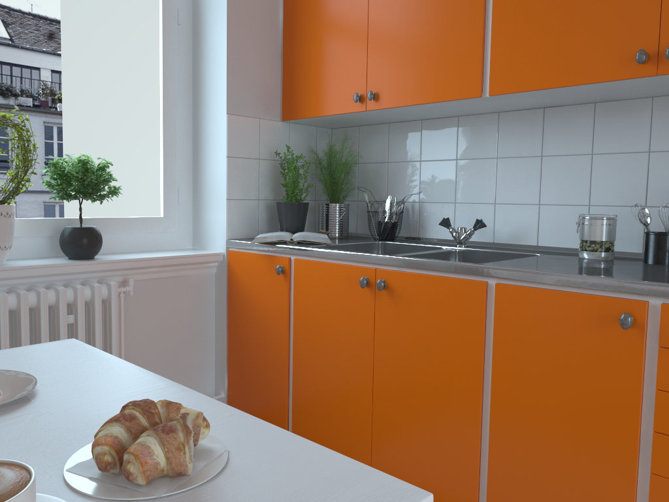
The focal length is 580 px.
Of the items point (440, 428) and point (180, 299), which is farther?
point (180, 299)

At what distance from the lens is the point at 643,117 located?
6.52ft

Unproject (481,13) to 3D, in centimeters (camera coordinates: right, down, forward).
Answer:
(57, -80, 200)

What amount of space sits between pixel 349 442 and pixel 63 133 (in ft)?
5.33

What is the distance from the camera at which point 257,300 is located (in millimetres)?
2439

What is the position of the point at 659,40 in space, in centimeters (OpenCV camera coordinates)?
(97, -58, 163)

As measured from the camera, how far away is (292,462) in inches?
24.4

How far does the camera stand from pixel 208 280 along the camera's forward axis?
262cm

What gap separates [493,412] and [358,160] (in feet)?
5.04

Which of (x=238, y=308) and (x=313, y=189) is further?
(x=313, y=189)

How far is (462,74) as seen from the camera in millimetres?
2063

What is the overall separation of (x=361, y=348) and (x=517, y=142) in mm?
1039

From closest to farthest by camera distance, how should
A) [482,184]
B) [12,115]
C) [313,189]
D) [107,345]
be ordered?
[12,115]
[107,345]
[482,184]
[313,189]

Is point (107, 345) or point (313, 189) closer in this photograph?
point (107, 345)

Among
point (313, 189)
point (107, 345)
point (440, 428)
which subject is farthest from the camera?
point (313, 189)

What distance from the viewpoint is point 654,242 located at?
1791 millimetres

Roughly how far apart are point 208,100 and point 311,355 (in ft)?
4.08

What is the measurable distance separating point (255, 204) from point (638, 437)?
1.78m

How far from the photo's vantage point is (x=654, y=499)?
141cm

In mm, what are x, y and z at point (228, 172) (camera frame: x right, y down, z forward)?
(-392, -316, 2555)

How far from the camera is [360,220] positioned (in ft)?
9.51

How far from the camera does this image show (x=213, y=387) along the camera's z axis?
106 inches

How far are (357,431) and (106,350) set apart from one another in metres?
1.00
